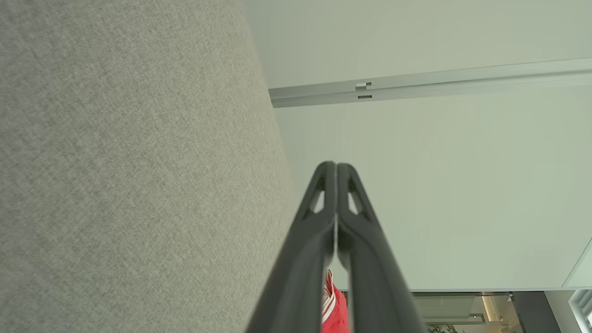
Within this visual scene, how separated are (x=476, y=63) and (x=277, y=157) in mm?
509

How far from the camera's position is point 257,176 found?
33.6 cm

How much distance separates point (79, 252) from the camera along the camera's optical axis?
0.152 m

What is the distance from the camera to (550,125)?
0.682 m

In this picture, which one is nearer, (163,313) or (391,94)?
(163,313)

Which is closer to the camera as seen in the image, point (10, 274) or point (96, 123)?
point (10, 274)

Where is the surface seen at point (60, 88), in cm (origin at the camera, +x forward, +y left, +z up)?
(14.3, 10.2, 3.4)

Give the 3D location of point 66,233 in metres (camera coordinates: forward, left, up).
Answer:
(0.147, 0.100, -0.029)

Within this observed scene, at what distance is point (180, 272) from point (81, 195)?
0.087 m

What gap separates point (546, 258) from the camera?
951 mm

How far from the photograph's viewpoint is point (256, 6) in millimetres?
649

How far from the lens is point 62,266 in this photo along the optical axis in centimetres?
14.4

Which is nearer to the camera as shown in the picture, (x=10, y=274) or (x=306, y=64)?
(x=10, y=274)

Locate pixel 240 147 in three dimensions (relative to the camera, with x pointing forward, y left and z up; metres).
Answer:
(0.302, 0.051, 0.018)

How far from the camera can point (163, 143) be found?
0.203 metres

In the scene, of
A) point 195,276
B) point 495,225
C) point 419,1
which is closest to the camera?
point 195,276

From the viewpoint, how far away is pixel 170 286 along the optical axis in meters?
0.206

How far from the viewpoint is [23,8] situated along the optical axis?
0.422ft

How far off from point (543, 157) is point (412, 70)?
414mm

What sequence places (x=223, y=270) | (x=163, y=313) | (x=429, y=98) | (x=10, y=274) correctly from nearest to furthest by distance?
(x=10, y=274)
(x=163, y=313)
(x=223, y=270)
(x=429, y=98)

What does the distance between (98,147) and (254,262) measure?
0.649 feet

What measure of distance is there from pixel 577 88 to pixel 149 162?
833 millimetres

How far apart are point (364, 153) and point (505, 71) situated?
373 millimetres
